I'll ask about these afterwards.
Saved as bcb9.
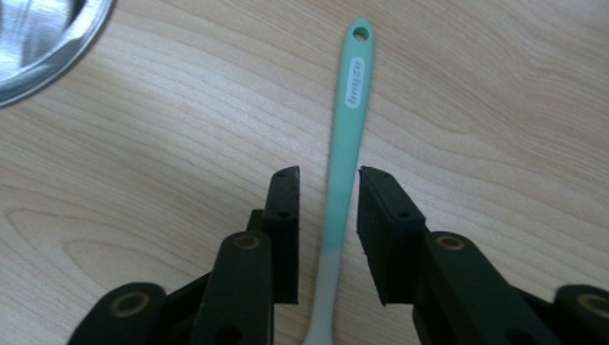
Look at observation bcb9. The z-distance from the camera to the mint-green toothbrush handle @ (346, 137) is 143 millimetres.
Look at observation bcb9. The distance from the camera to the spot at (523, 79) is 155 millimetres.
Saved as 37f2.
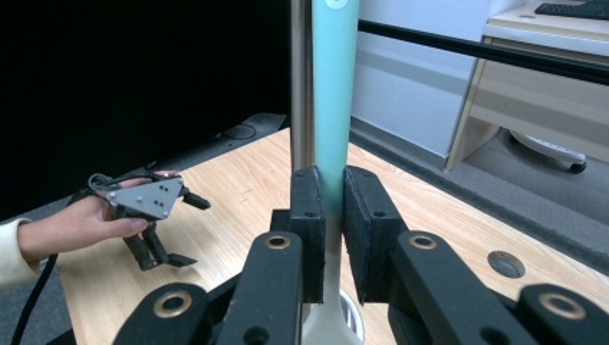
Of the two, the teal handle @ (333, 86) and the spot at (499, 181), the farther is the spot at (499, 181).
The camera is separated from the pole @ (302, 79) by 198 millimetres.
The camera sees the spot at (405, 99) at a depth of 1657 millimetres.
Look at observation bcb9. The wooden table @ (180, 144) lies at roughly 142 millimetres from the camera.
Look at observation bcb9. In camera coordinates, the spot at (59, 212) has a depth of 137 millimetres.
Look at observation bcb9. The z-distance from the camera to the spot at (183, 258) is 139 millimetres.
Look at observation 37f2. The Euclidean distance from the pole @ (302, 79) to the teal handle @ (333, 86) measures 119 millimetres.
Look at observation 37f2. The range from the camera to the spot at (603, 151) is 1135 millimetres.
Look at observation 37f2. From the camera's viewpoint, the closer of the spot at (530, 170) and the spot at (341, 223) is the spot at (341, 223).
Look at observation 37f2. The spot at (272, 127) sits 1916 millimetres from the camera.
